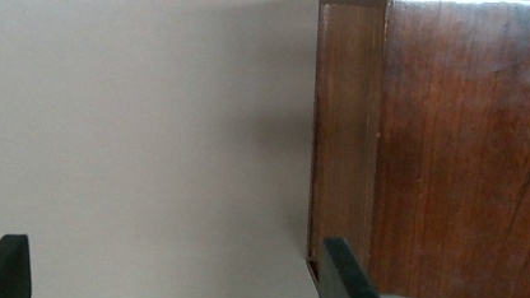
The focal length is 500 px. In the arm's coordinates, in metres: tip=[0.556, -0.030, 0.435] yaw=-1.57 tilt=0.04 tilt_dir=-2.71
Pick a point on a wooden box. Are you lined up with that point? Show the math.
Wooden box: at (460, 159)
Spot straight below the gripper: (191, 83)
Error right in the picture: about 0.223 m
Error up in the picture: about -0.040 m
Picture right, in the arm's axes = (cos(yaw), sin(yaw)) = (cos(-1.57), sin(-1.57)) = (0.001, -1.000)
Picture up, in the arm's axes = (-sin(yaw), cos(yaw)) = (1.000, 0.001)
Move = error right * picture right + error up * picture up = 0.223 * (0.001, -1.000) + (-0.040) * (1.000, 0.001) = (-0.040, -0.223) m
New position = tip + move = (0.556, -0.030) + (-0.040, -0.223) = (0.516, -0.253) m
Distance to move = sqrt((-0.040)^2 + (-0.223)^2) = 0.227 m
Lined up (within 0.02 m)? 0.227 >= 0.02, so no
